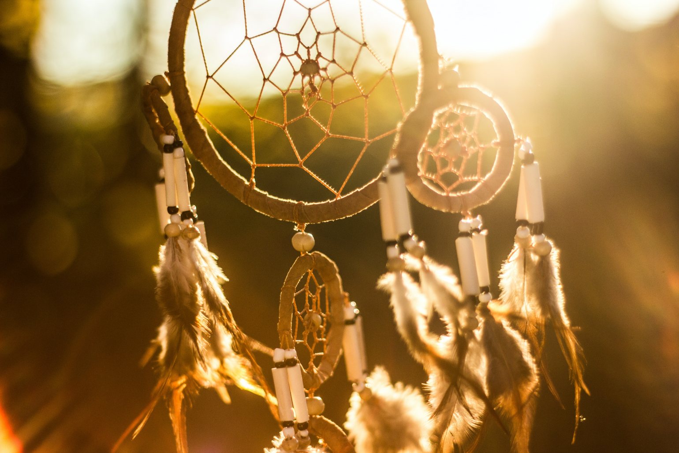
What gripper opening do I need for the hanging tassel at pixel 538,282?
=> 3.1 cm
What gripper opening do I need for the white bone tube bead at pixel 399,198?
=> 0.6 cm
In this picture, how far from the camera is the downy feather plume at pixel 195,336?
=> 27.3 cm
